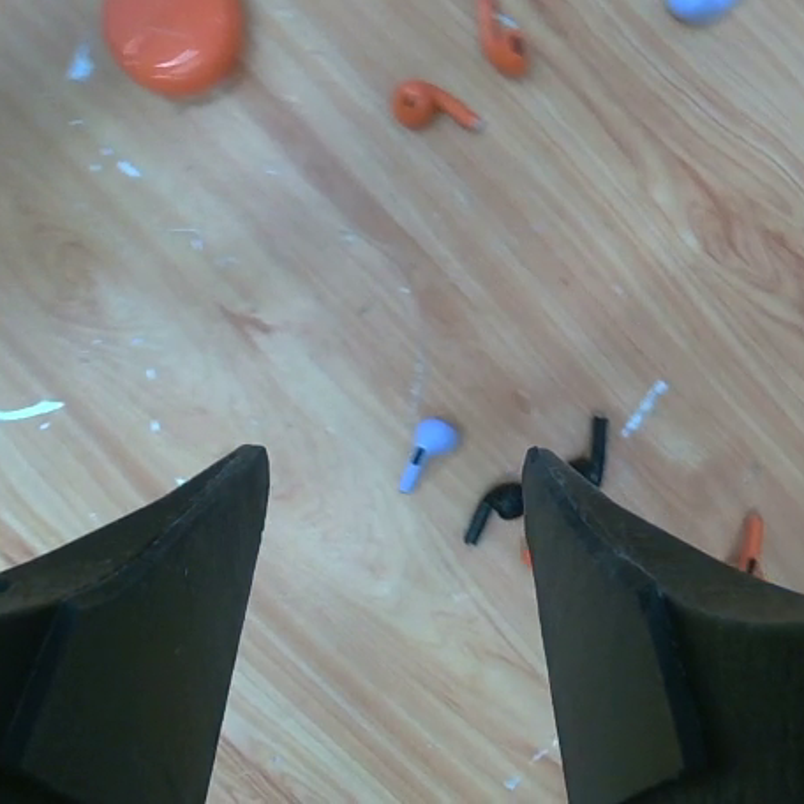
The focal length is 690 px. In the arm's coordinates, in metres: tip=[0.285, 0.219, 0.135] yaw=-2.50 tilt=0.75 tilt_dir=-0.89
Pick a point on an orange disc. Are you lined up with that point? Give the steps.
Orange disc: pixel (171, 9)
Spot straight below the gripper: (416, 391)
Gap right in the picture: about -0.085 m
Gap up in the picture: about 0.136 m
Picture right, in the arm's axes = (cos(yaw), sin(yaw)) = (cos(-2.50), sin(-2.50)) = (-0.801, -0.598)
Picture up, in the arm's axes = (-sin(yaw), cos(yaw)) = (0.598, -0.801)
Move = gap right * picture right + gap up * picture up = -0.085 * (-0.801, -0.598) + 0.136 * (0.598, -0.801) = (0.149, -0.058) m
Goal = tip + move = (0.285, 0.219) + (0.149, -0.058) = (0.434, 0.161) m
Length of the move = sqrt(0.149^2 + (-0.058)^2) = 0.160 m
Lined up (within 0.02 m)? 0.160 >= 0.02, so no
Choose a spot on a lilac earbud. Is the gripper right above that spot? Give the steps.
Lilac earbud: pixel (697, 0)
Spot straight below the gripper: (416, 391)
Gap right in the picture: about 0.100 m
Gap up in the picture: about 0.142 m
Picture right, in the arm's axes = (cos(yaw), sin(yaw)) = (cos(-2.50), sin(-2.50)) = (-0.801, -0.598)
Picture up, in the arm's axes = (-sin(yaw), cos(yaw)) = (0.598, -0.801)
Move = gap right * picture right + gap up * picture up = 0.100 * (-0.801, -0.598) + 0.142 * (0.598, -0.801) = (0.005, -0.174) m
Goal = tip + move = (0.285, 0.219) + (0.005, -0.174) = (0.290, 0.045) m
Length of the move = sqrt(0.005^2 + (-0.174)^2) = 0.174 m
Lined up (within 0.02 m)? 0.174 >= 0.02, so no
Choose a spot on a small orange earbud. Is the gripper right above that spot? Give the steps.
Small orange earbud: pixel (418, 99)
Spot straight below the gripper: (416, 391)
Gap right in the picture: about 0.001 m
Gap up in the picture: about 0.108 m
Picture right, in the arm's axes = (cos(yaw), sin(yaw)) = (cos(-2.50), sin(-2.50)) = (-0.801, -0.598)
Picture up, in the arm's axes = (-sin(yaw), cos(yaw)) = (0.598, -0.801)
Move = gap right * picture right + gap up * picture up = 0.001 * (-0.801, -0.598) + 0.108 * (0.598, -0.801) = (0.064, -0.087) m
Goal = tip + move = (0.285, 0.219) + (0.064, -0.087) = (0.349, 0.132) m
Length of the move = sqrt(0.064^2 + (-0.087)^2) = 0.108 m
Lined up (within 0.02 m)? 0.108 >= 0.02, so no
